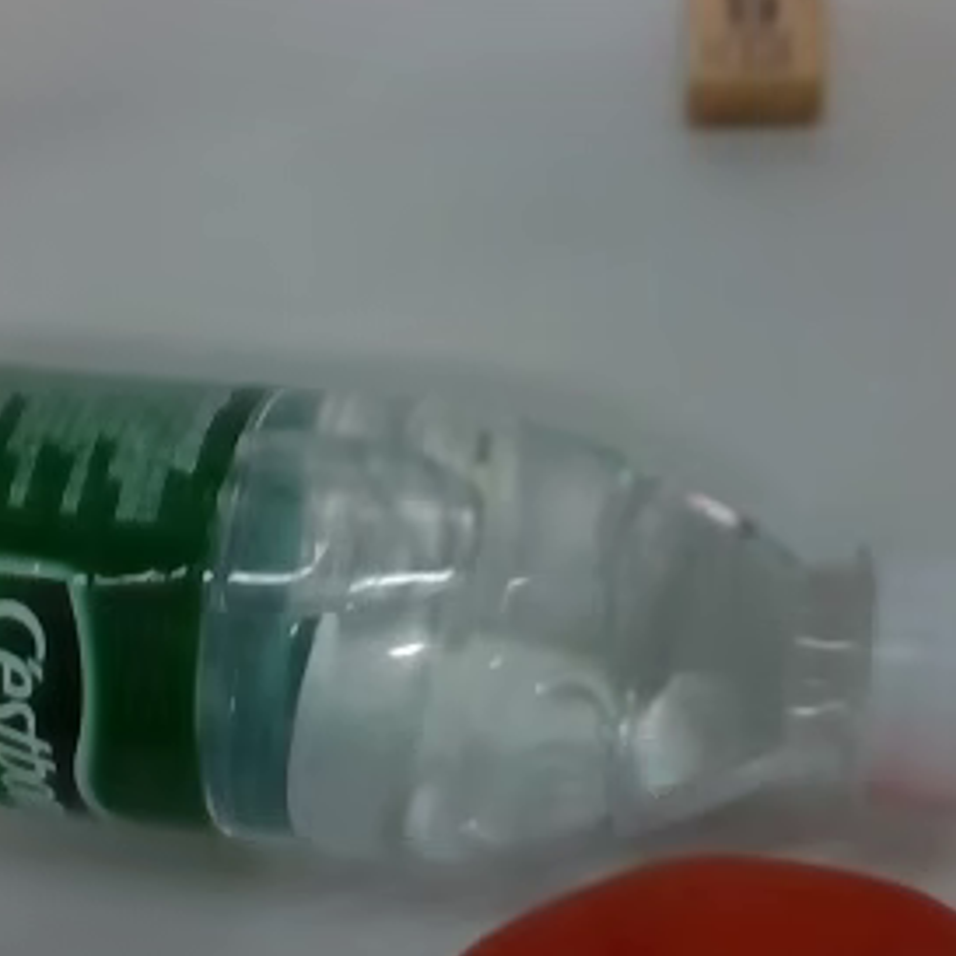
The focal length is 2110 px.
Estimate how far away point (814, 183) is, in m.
0.339
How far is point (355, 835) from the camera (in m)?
0.266
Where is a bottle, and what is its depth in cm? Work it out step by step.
Position in the image: (348, 625)
Opposite edges: (274, 842), (322, 393)
Apparent span = √((322 - 274)² + (842 - 393)²) = 452 px
True span ≈ 5.7 cm
Depth = focal length · true span / apparent span = 2110 · 5.7 / 452 = 26.6 cm
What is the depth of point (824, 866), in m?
0.282
